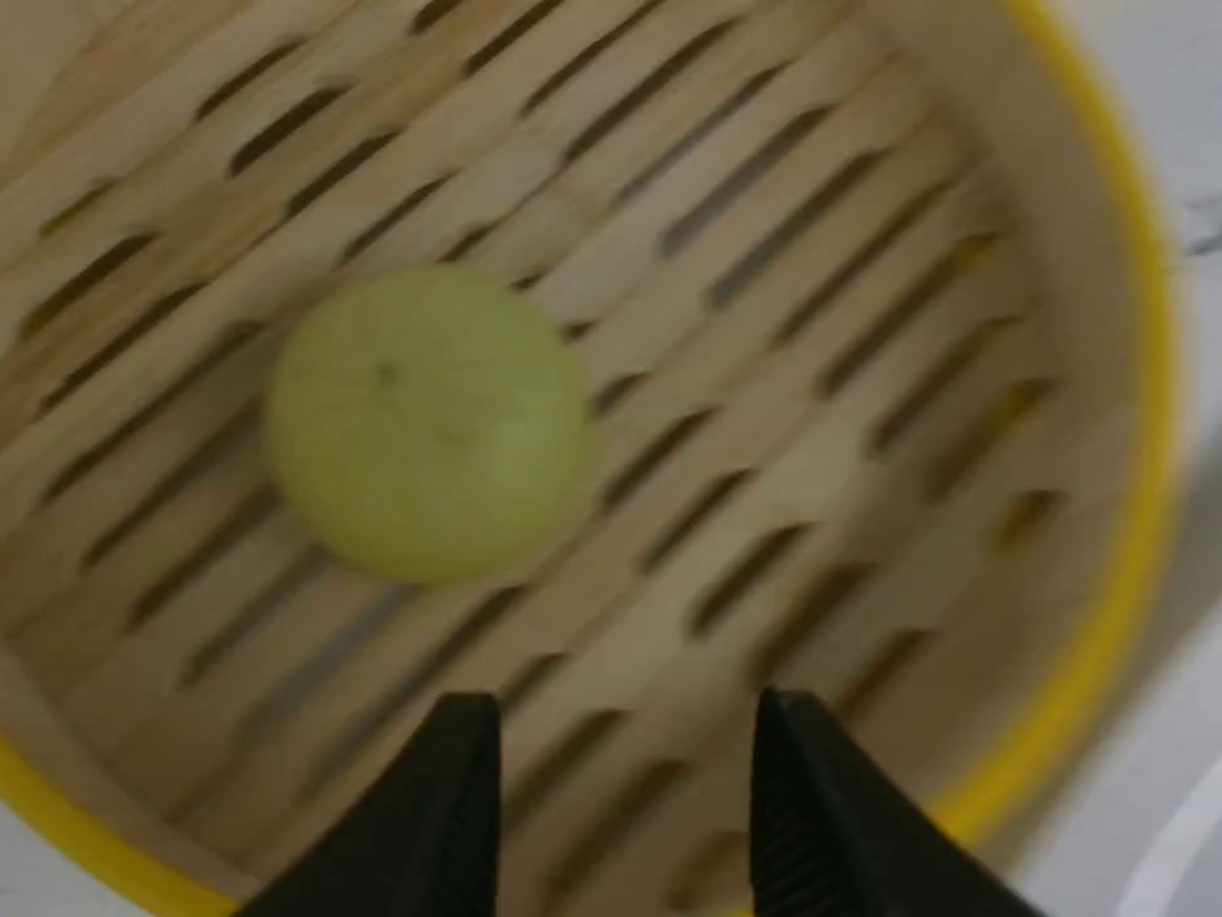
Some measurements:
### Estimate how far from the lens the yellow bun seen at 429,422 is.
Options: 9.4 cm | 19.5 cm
19.5 cm

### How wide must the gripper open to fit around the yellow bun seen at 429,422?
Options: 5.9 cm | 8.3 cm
5.9 cm

